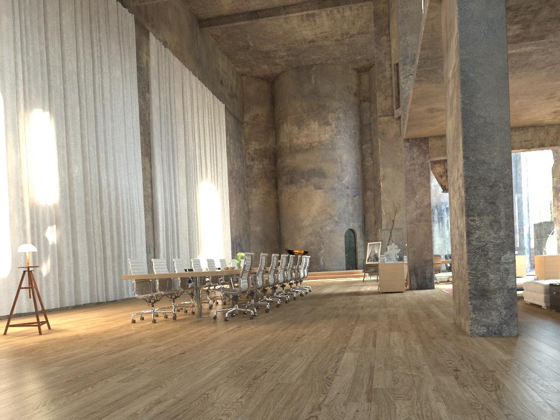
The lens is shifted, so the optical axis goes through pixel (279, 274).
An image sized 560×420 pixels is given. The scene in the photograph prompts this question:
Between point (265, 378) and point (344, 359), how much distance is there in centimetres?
82

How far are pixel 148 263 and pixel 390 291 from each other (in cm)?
791

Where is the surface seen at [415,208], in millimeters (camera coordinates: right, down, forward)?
(3460, -1703, 12235)

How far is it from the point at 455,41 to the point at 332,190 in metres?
21.5

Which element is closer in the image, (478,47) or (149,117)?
(478,47)

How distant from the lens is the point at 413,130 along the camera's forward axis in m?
11.4

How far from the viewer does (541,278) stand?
1189 centimetres

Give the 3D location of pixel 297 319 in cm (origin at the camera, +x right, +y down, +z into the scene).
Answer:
(25, 65, 699)

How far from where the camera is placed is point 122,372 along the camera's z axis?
388 cm

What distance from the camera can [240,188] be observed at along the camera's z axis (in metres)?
26.0

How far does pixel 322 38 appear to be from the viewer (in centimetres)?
2308

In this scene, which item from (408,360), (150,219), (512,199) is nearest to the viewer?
(408,360)

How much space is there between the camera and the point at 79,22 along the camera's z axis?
12.0 m

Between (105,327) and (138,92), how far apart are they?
10.6 m

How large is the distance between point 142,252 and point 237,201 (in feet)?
36.5

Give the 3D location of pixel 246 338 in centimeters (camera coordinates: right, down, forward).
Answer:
(-38, 71, 537)

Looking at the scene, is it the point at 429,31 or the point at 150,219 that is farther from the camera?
the point at 150,219

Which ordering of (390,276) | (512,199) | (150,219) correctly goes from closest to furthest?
1. (512,199)
2. (390,276)
3. (150,219)

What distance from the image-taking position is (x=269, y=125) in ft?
92.1

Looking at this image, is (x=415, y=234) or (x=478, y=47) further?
(x=415, y=234)

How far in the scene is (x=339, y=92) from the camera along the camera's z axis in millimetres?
26236

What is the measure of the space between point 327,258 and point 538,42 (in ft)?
63.7

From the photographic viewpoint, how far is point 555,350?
3907 mm
